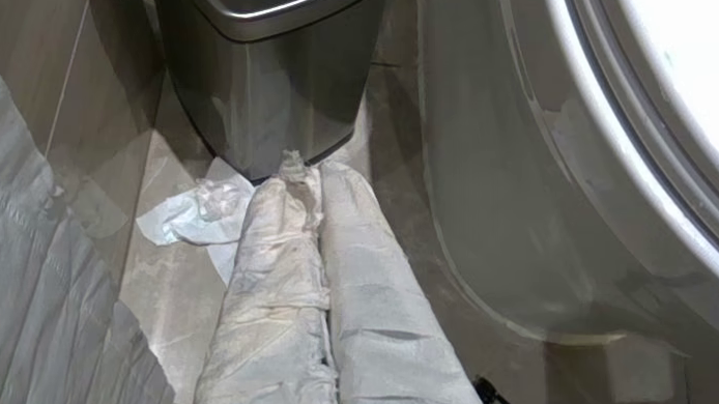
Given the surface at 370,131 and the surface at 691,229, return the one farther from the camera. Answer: surface at 370,131
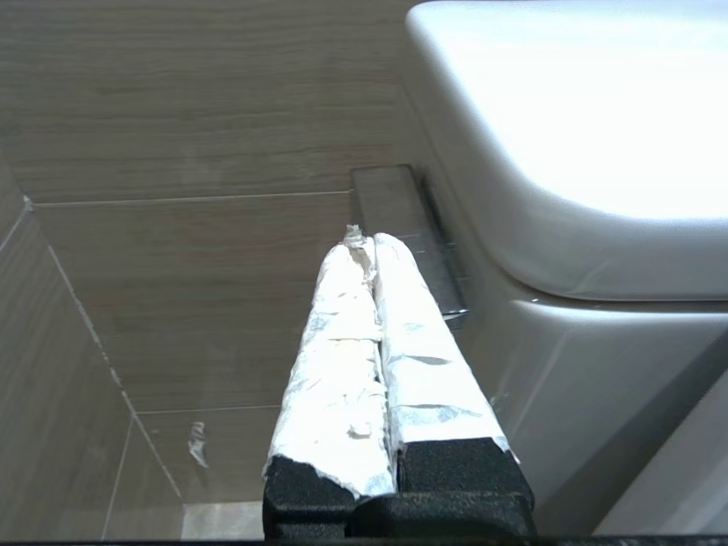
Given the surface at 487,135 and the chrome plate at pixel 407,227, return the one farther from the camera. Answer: chrome plate at pixel 407,227
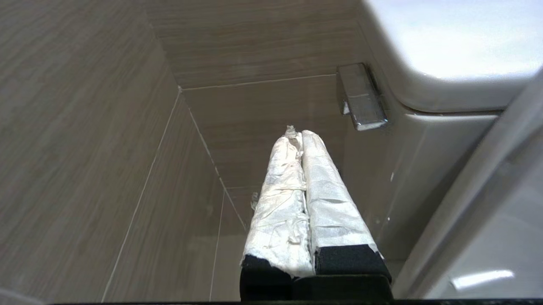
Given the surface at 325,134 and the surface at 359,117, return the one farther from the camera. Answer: surface at 325,134
